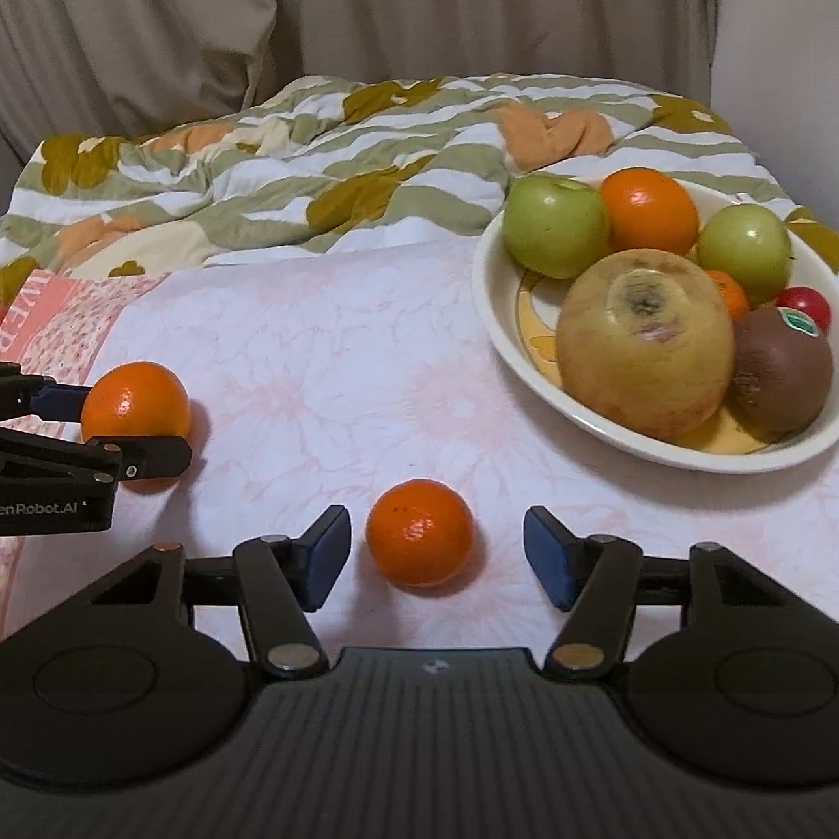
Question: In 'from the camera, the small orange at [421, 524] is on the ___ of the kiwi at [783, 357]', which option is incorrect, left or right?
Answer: Right.

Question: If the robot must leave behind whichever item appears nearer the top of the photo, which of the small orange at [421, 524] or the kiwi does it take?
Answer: The small orange.

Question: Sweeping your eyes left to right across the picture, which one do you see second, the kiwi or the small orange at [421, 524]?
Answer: The kiwi.

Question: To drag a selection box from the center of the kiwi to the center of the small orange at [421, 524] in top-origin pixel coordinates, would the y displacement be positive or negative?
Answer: Positive.

